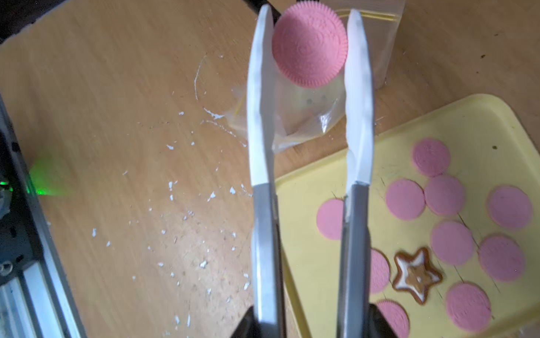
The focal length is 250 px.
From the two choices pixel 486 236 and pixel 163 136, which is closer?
pixel 486 236

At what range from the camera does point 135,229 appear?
0.338 meters

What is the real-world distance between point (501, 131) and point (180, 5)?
472 millimetres

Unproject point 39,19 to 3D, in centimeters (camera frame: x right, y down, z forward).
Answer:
(-36.9, -22.6, 47.5)

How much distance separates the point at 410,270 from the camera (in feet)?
0.793

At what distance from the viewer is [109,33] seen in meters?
0.432

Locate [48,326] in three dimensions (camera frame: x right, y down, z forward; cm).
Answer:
(-25.8, 17.4, 33.4)

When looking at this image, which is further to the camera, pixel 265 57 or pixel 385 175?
pixel 385 175

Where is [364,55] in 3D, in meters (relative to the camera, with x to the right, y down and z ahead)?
(0.041, -0.045, 0.102)

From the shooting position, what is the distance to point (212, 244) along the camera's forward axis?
308 millimetres

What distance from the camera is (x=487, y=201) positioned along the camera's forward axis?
0.783 feet

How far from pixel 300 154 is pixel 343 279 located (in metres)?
0.238

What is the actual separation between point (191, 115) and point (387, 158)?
26.2 centimetres

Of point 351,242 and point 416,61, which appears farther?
point 416,61

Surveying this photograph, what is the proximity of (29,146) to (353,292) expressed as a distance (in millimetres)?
500

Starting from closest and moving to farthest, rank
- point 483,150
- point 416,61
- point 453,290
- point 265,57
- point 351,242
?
point 351,242 → point 265,57 → point 453,290 → point 483,150 → point 416,61

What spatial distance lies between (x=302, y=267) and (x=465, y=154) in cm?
22.1

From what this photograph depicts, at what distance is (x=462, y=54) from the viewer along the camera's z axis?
28.5 cm

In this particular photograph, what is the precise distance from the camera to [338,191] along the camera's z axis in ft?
0.926

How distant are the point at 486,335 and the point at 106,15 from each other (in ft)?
2.104

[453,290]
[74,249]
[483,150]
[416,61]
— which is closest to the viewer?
[453,290]

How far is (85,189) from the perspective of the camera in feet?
1.215

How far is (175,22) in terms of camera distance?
0.407 metres
